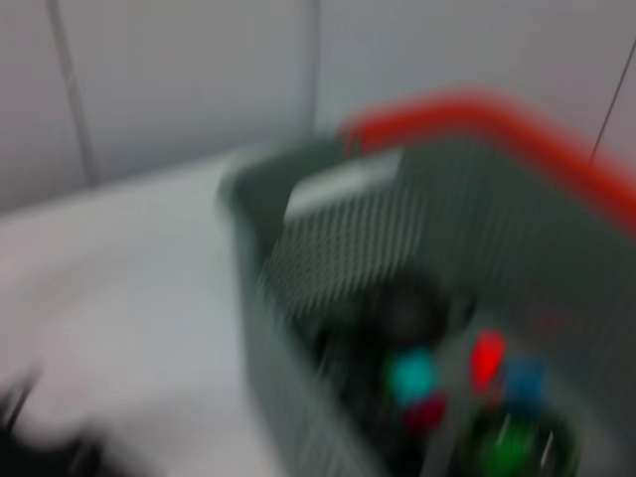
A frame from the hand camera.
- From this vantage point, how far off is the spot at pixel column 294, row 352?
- 36.8 cm.
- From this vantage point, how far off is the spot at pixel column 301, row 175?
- 46.3 cm.
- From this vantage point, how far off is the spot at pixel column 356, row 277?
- 56.8 cm.
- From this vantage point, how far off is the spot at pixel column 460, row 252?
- 56.9 cm.
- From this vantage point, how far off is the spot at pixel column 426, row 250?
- 58.5 cm.
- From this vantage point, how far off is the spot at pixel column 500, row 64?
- 52.5 cm.
